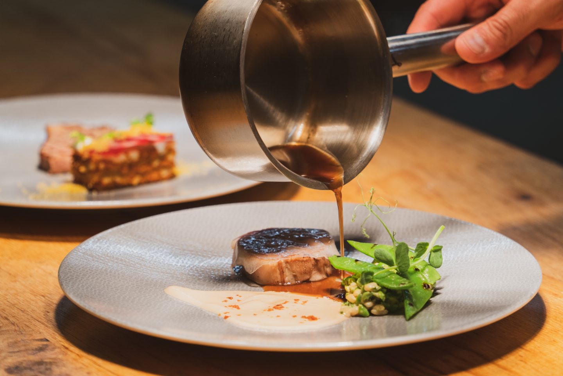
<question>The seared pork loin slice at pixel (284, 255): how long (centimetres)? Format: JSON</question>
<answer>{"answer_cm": 6.3}</answer>
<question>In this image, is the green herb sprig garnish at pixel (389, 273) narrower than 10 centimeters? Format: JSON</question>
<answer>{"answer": true}</answer>
